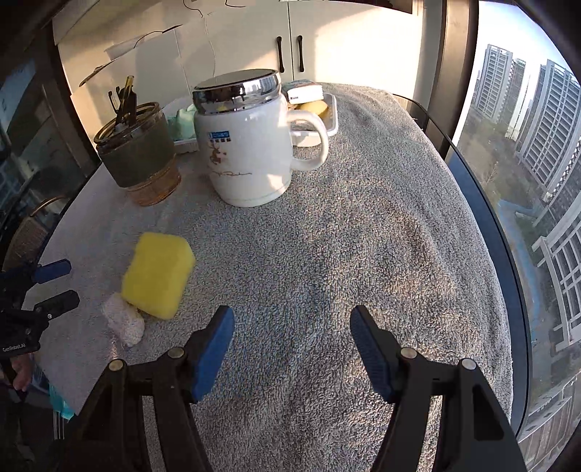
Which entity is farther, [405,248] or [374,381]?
[405,248]

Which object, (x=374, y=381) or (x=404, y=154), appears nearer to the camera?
(x=374, y=381)

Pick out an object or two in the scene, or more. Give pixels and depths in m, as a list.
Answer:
- roll (124, 323): 0.127 m
- white tray (332, 116): 0.263 m
- sponge (158, 274): 0.145 m

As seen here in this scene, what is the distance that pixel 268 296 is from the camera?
0.16m

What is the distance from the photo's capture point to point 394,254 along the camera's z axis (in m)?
0.17

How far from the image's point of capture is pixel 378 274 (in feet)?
0.54

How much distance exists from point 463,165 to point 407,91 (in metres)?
0.47

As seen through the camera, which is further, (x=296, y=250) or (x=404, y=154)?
(x=404, y=154)

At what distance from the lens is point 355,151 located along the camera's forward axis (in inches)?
10.26

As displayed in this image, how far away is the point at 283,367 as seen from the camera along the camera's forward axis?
0.431 ft

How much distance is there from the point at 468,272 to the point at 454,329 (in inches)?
2.35

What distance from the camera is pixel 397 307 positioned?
0.15m

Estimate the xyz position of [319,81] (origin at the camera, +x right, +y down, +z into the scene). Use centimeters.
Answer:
(8.7, -53.8, 54.8)

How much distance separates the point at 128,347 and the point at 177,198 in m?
0.17

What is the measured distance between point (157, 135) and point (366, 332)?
0.25m

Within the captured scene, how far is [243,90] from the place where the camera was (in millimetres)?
126

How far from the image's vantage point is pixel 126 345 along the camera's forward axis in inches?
5.47

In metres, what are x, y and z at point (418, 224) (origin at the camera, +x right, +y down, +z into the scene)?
(0.120, -0.026, 0.184)
